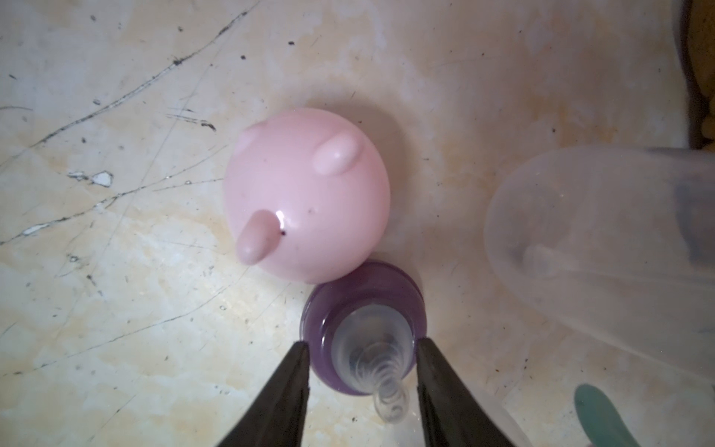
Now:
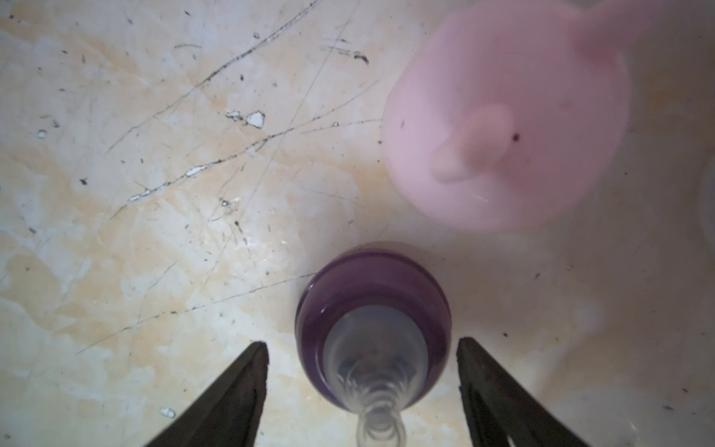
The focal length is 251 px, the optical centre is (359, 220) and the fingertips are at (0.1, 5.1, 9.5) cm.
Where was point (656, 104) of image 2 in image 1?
[454, 165]
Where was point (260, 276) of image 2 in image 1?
[121, 325]
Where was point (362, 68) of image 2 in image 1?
[209, 134]
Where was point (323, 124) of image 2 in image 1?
[176, 182]
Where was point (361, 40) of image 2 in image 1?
[207, 110]
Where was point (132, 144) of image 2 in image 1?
out of view
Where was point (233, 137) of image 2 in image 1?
[78, 195]
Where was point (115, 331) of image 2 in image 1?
out of view
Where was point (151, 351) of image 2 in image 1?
out of view
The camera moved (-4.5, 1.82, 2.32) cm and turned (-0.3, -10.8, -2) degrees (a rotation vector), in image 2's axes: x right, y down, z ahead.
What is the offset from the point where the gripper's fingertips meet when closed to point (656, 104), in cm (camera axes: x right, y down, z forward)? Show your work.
In image 1: (454, 165)
Lens distortion: small
Without the rotation = (454, 165) rotated by (0.3, 10.8, 2) degrees = (515, 163)
Parallax in x = 515 - 656 = -141 px
Pixels from centre = 515 - 359 = 156 px
Depth = (focal length * move right - pixels from centre * move ahead) / parallax = (251 * (-4.5) - 156 * 2.32) / (-141) = (-1129.5 - 361.92) / (-141) = -1491.42 / (-141) = 10.6 cm
Right of the camera ~ 12.6 cm
Down from the camera ~ -4.6 cm
Offset = (right, down, depth) - fingertips = (12.6, -4.6, 10.6) - (0.1, 5.1, 9.5) = (12.5, -9.7, 1.1) cm
Between the fingers? no
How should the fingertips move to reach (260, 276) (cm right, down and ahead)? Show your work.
In image 1: (121, 325)
Lens distortion: small
Without the rotation = (121, 325) rotated by (0.3, 10.8, 2) degrees = (196, 303)
Parallax in x = 196 - 260 = -64 px
Pixels from centre = 196 - 359 = -163 px
Depth = (focal length * move right - pixels from centre * move ahead) / parallax = (251 * (-4.5) - (-163) * 2.32) / (-64) = (-1129.5 - (-378.16)) / (-64) = -751.34 / (-64) = 11.7 cm
Right of the camera = (x - centre x) * depth / focal length = (260 - 359) * 11.7 / 251 = -4.6 cm
Down from the camera = (y - centre y) * depth / focal length = (276 - 220) * 11.7 / 251 = 2.6 cm
Offset = (right, down, depth) - fingertips = (-4.6, 2.6, 11.7) - (0.1, 5.1, 9.5) = (-4.7, -2.5, 2.2) cm
Between the fingers? no
